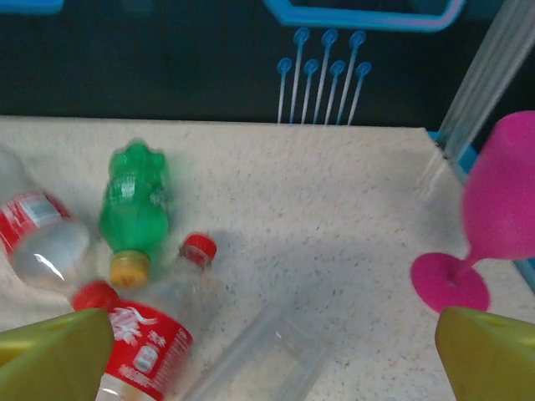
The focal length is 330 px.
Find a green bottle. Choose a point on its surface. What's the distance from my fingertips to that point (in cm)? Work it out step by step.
Where the fingertips would meet: at (273, 325), depth: about 9.3 cm
Green bottle: at (134, 200), depth: about 28.9 cm
Ahead = object depth - fingertip depth = 28.9 - 9.3 = 19.6 cm
Right of the fingertips: about -12.1 cm
Down from the fingertips: about -3.7 cm
Distance = sqrt(ahead^2 + right^2 + down^2) = sqrt(19.6^2 + (-12.1)^2 + (-3.7)^2) = 23.3 cm
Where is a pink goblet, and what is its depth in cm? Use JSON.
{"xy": [501, 193], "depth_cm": 20.7}
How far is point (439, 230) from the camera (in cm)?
36.4
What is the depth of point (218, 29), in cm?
40.3
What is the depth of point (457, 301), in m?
0.300
